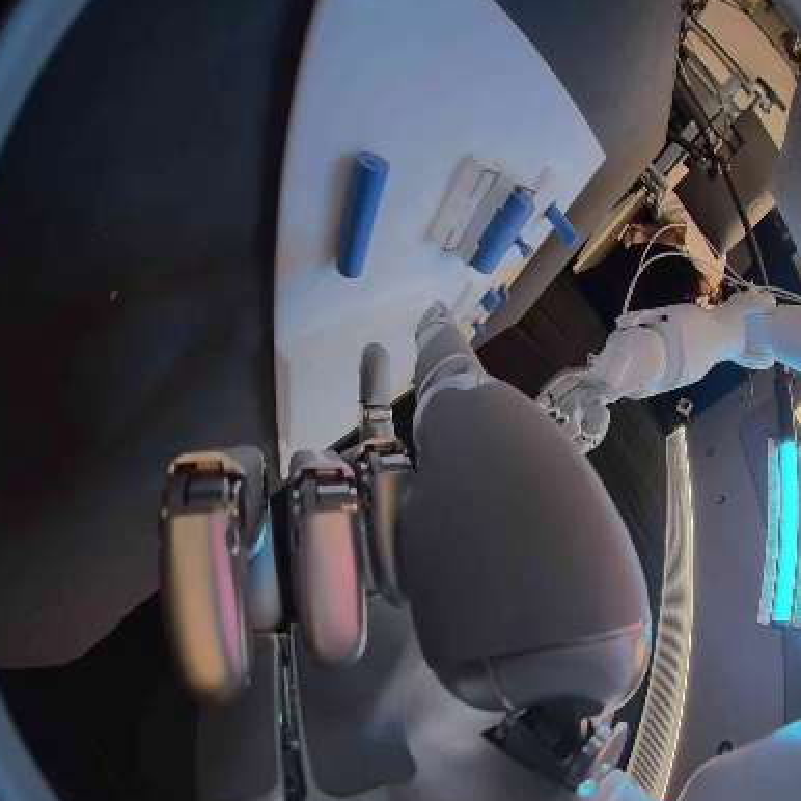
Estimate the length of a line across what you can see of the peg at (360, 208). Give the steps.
True size ≈ 4.9 cm
Opposite edges: (346, 277), (373, 153)
Size in the image = √((373 - 346)² + (277 - 153)²) = 127 px
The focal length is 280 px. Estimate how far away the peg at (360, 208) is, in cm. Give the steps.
Depth = focal length × true size / size in the image = 280 × 4.9 / 127 = 10.8 cm
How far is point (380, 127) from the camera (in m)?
0.088
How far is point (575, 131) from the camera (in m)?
0.169
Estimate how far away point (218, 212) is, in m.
0.073
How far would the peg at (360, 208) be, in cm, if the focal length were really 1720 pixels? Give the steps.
Depth = focal length × true size / size in the image = 1720 × 4.9 / 127 = 66.4 cm
